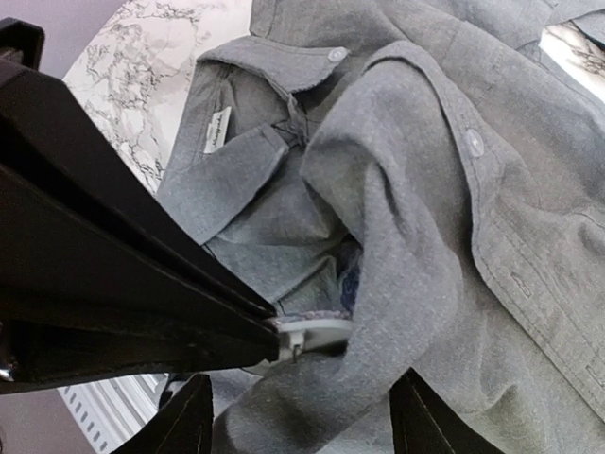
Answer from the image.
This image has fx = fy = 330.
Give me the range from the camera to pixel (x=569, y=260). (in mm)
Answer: 125 mm.
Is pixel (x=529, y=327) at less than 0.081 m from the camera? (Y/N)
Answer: N.
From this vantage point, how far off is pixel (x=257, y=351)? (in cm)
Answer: 7 cm.
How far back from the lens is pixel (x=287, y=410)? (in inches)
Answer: 3 in.
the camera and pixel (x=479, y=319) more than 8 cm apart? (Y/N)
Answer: Y.
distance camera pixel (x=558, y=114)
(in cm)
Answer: 13 cm.
